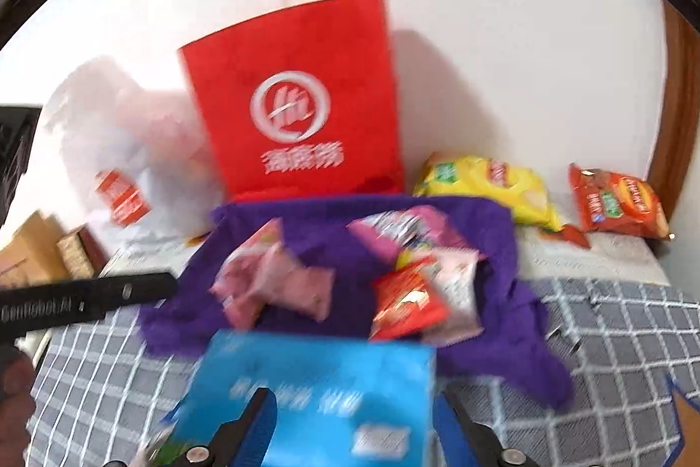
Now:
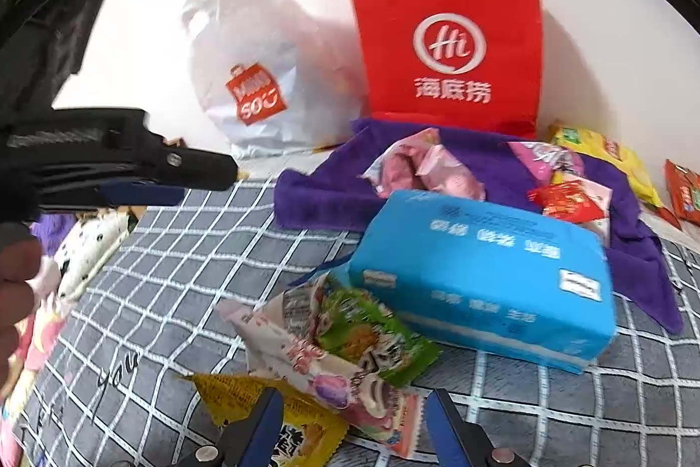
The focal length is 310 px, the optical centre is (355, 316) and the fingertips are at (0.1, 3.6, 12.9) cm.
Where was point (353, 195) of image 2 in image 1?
[199, 325]
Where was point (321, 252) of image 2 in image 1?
[180, 386]
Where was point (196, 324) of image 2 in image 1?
[105, 456]
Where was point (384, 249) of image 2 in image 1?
[196, 423]
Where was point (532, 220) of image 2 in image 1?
[336, 361]
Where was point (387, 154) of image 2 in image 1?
[224, 269]
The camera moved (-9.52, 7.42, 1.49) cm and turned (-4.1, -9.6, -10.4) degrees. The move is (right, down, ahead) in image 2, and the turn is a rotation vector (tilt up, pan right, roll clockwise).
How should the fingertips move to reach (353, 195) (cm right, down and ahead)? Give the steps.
Match in image 1: (199, 325)
Lens distortion: too large to triangulate
Depth by eye ≈ 24.7 cm
Right of the camera ≈ -0.1 cm
Down from the camera ≈ -10.1 cm
From the fingertips = (right, down, depth) - fingertips = (-0.1, -10.1, 24.7) - (0.1, 3.6, 12.9) = (-0.2, -13.7, 11.8) cm
Between the fingers? no
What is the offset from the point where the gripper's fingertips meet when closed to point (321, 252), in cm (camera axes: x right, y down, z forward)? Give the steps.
Match in image 1: (180, 386)
Lens distortion: too large to triangulate
Depth by eye ≈ 26.2 cm
Right of the camera = (x - centre x) × depth / focal length = (321 - 355) × 26.2 / 310 = -2.9 cm
Down from the camera = (y - centre y) × depth / focal length = (252 - 316) × 26.2 / 310 = -5.4 cm
From the fingertips = (right, down, depth) - fingertips = (-2.9, -5.4, 26.2) - (0.1, 3.6, 12.9) = (-3.0, -9.0, 13.3) cm
Between the fingers? no
